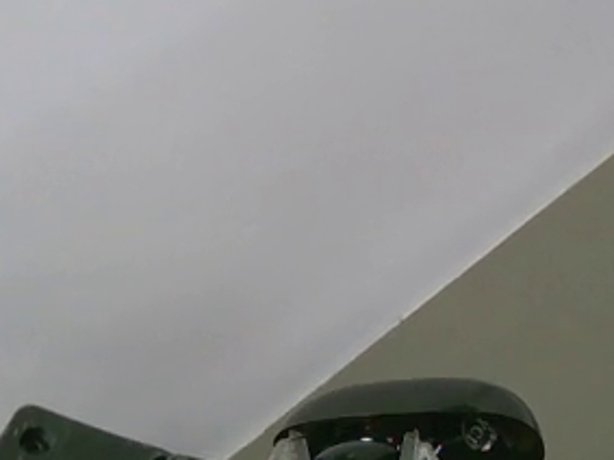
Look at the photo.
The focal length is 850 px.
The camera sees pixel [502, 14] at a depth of 29 in.
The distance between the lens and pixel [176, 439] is 28 in.
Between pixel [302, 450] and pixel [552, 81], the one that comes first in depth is pixel [302, 450].
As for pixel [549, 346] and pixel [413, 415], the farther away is pixel [549, 346].
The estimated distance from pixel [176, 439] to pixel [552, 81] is 18 in.
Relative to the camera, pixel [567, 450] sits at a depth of 21 in.
